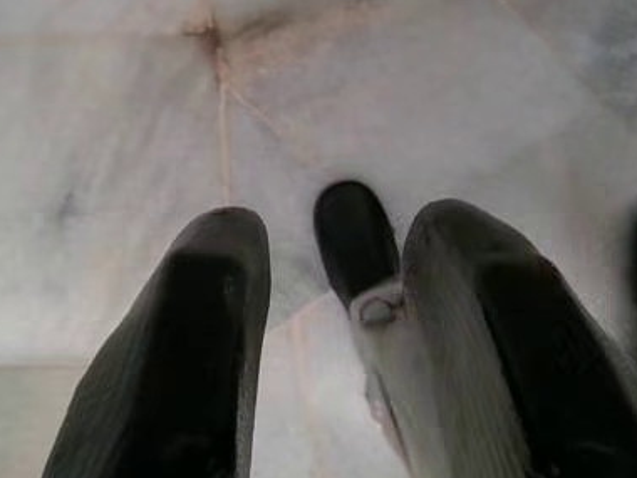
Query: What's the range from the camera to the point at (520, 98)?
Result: 650 mm
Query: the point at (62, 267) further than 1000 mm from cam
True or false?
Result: false
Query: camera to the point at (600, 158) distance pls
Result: 662 mm
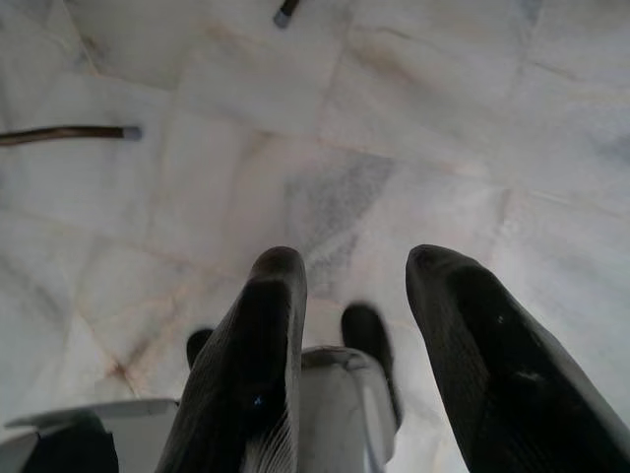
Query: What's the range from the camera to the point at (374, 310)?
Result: 607 mm
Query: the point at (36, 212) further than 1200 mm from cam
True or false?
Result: false
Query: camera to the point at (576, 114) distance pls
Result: 597 mm
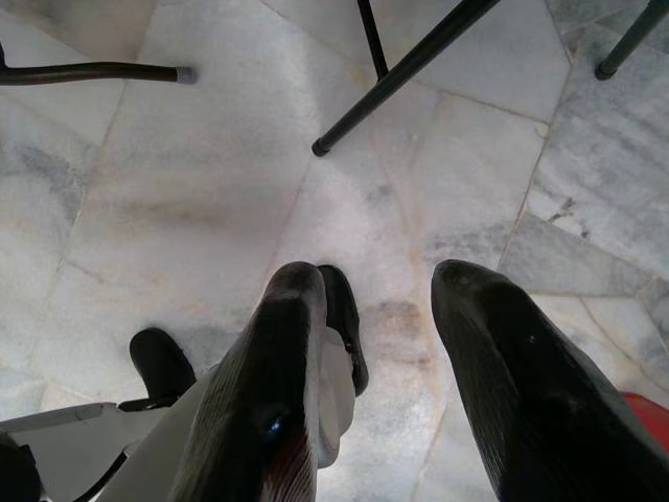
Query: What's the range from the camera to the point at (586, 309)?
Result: 629 mm
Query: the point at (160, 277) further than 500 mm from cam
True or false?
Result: true
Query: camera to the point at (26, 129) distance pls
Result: 678 mm
